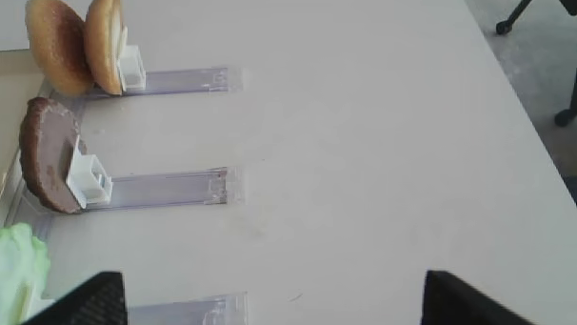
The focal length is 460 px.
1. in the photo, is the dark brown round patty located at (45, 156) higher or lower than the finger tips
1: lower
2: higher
2: higher
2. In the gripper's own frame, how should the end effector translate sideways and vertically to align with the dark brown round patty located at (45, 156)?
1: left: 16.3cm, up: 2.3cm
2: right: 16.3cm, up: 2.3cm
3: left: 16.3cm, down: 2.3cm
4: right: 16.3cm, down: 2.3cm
3: left: 16.3cm, down: 2.3cm
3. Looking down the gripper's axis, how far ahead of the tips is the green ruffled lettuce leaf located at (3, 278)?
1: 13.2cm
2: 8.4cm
1: 13.2cm
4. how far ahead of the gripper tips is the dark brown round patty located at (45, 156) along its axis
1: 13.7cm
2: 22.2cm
2: 22.2cm
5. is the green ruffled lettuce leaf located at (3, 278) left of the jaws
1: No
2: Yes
2: Yes
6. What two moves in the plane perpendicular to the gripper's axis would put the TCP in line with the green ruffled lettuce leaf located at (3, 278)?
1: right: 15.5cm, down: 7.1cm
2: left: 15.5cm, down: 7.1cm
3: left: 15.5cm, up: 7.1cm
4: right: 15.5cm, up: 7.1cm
2: left: 15.5cm, down: 7.1cm
